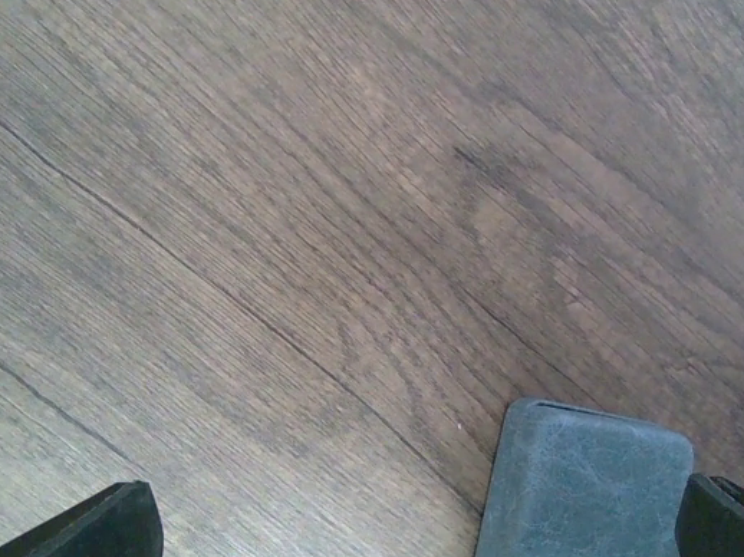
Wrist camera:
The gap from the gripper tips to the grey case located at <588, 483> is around 12 centimeters.
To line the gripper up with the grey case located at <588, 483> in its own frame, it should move 6 centimeters right and 6 centimeters down.
